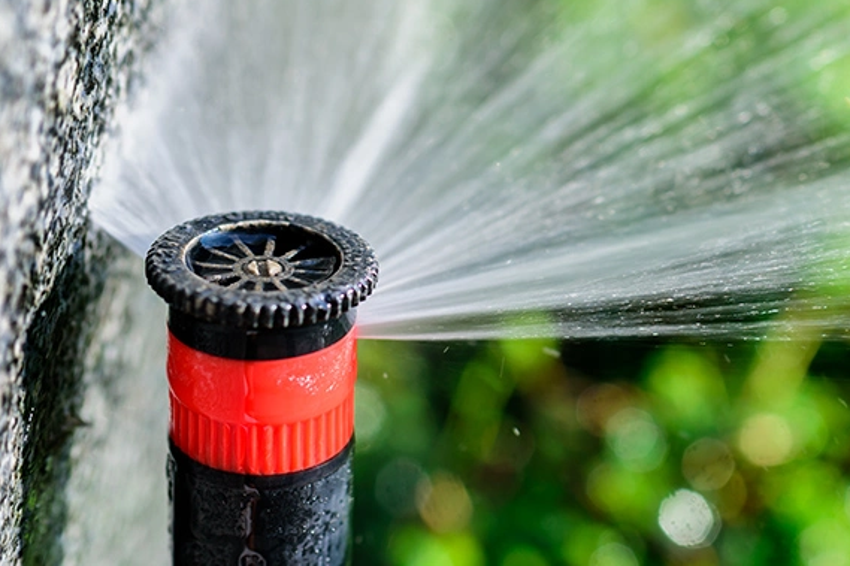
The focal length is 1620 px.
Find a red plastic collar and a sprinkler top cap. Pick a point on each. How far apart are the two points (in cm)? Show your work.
Red plastic collar: pixel (262, 408), depth ~ 20.3 cm
Sprinkler top cap: pixel (260, 271), depth ~ 20.3 cm
Gap across the image ~ 1.7 cm
Depth gap = 20.3 - 20.3 = 0.0 cm
Total distance = sqrt(gap across the image**2 + depth gap**2) = sqrt(1.7**2 + 0.0**2) = 1.7 cm
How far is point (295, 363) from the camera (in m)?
0.201
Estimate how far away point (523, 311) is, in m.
0.257
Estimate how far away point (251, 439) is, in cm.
20.6
